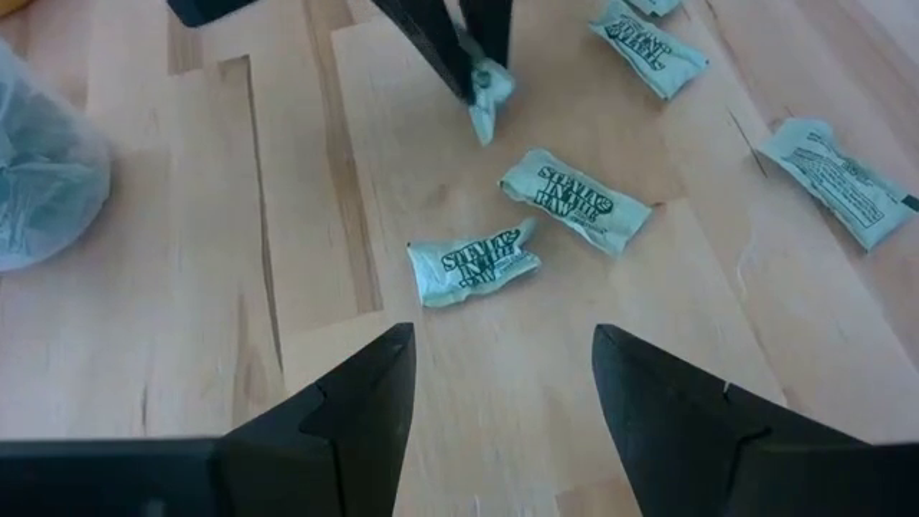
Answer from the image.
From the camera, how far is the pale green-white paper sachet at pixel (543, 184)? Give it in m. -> 0.186
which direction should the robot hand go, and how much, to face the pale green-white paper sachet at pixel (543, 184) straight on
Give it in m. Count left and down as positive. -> [-0.022, -0.021]
